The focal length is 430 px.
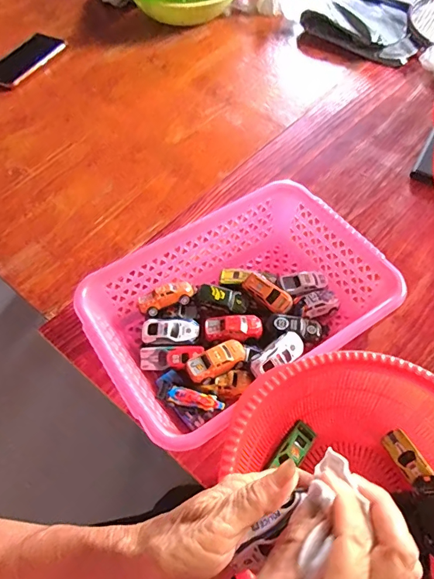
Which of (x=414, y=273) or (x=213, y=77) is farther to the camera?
(x=213, y=77)

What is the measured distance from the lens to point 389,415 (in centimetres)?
42.2

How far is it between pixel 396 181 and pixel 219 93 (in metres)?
0.35

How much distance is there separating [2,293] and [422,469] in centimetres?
104.0

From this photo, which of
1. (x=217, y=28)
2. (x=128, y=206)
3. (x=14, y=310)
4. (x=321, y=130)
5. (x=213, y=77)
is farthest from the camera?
(x=14, y=310)

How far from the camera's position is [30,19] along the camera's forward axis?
3.083 feet

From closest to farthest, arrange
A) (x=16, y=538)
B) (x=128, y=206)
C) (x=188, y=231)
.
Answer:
(x=16, y=538) → (x=188, y=231) → (x=128, y=206)

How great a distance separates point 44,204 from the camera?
0.64 m

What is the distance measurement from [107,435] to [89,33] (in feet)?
2.71

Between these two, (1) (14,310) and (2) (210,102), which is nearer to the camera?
(2) (210,102)

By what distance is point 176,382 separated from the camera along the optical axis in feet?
1.48

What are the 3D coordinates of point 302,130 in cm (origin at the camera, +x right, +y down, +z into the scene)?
(14.3, -26.3, 72.4)

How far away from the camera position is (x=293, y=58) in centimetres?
85.6

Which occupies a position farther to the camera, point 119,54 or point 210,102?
point 119,54

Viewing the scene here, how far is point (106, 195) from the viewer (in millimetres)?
648

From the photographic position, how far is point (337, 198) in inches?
24.84

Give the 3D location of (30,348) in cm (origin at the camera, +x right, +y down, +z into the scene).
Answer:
(-44.8, 14.2, 105.6)

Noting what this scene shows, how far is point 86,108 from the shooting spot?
0.77 meters

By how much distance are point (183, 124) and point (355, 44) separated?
39.8 centimetres

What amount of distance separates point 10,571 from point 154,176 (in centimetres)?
52.7

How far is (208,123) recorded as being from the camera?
2.423 feet

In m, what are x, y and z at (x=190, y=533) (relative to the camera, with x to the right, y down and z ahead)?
(-0.015, 0.135, 0.236)

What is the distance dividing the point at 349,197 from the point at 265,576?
1.726ft
